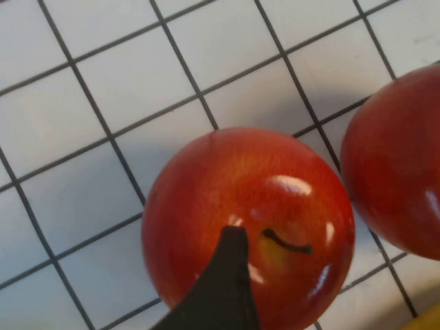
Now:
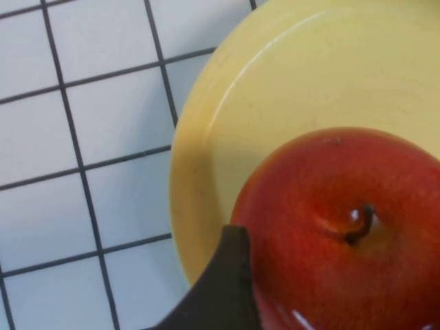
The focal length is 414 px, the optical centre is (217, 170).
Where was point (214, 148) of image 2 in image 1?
out of view
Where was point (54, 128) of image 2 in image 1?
out of view
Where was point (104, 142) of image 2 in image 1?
out of view
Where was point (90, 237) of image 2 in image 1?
out of view
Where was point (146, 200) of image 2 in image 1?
out of view
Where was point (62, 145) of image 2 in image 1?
out of view
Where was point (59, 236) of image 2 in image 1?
out of view
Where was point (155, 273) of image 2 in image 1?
out of view
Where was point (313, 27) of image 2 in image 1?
out of view
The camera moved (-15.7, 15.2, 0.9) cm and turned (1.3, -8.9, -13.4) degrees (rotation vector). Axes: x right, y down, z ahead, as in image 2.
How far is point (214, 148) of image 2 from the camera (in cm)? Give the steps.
Same point in image 1: out of view, so can't triangulate
Estimated depth: about 19.4 cm
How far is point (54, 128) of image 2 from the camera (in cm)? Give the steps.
Same point in image 1: out of view, so can't triangulate
Estimated depth: about 20.3 cm
